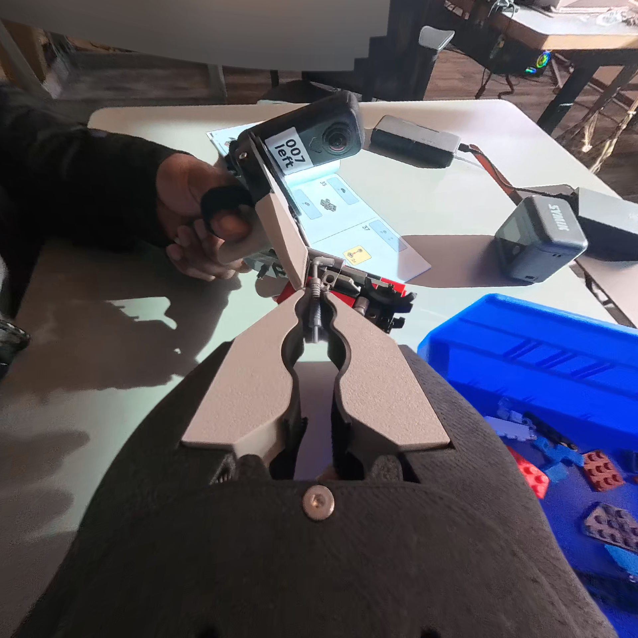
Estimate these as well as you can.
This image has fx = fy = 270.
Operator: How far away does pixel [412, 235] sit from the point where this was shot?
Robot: roughly 33.0 cm
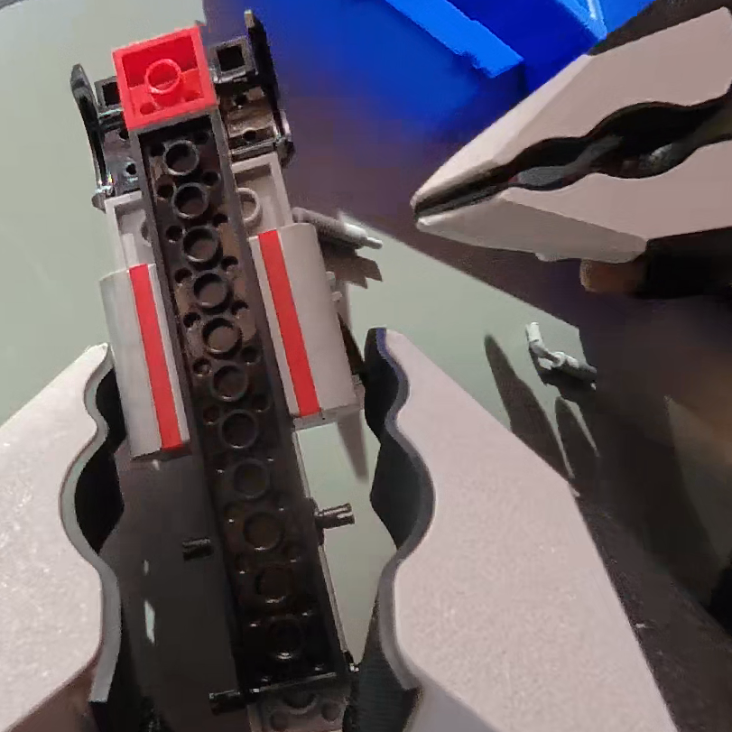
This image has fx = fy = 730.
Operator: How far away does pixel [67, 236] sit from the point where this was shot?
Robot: roughly 16.3 cm
